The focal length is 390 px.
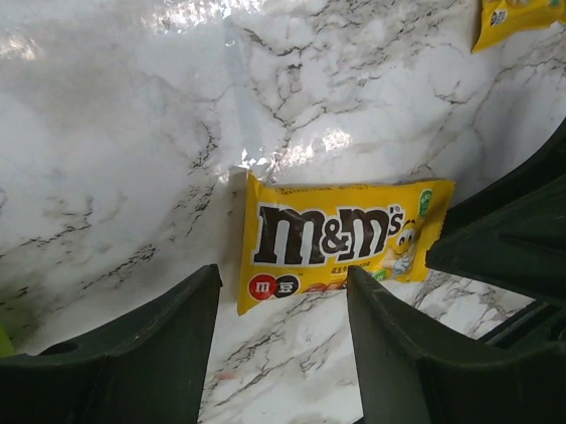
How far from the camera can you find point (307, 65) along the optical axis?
0.175m

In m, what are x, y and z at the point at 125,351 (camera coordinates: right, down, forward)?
(-0.029, 0.026, 0.073)

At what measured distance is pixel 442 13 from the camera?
200mm

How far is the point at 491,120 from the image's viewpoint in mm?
238

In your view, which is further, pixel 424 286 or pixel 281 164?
pixel 424 286

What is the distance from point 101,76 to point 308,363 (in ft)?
0.581

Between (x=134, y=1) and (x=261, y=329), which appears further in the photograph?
(x=261, y=329)

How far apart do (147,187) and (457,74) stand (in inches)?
6.87

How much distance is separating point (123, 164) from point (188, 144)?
26 mm

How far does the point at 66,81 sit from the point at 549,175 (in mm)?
234

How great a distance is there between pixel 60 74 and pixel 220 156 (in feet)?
0.205

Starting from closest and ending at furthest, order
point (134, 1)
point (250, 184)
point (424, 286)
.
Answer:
point (134, 1) < point (250, 184) < point (424, 286)

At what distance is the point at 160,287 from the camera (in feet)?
0.564

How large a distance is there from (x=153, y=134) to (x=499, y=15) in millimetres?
184

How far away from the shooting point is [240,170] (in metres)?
0.174

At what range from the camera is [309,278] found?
0.605 ft

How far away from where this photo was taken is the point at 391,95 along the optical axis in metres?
0.200

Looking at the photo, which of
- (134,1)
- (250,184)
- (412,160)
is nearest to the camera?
(134,1)

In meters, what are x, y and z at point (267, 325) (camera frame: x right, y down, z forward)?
(-0.008, 0.059, 0.204)

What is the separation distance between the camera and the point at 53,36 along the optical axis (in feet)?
0.434

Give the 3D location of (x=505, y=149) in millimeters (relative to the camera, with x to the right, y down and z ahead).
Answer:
(146, -41, 252)

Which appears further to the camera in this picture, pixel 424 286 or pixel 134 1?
pixel 424 286

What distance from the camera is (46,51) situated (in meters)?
0.133
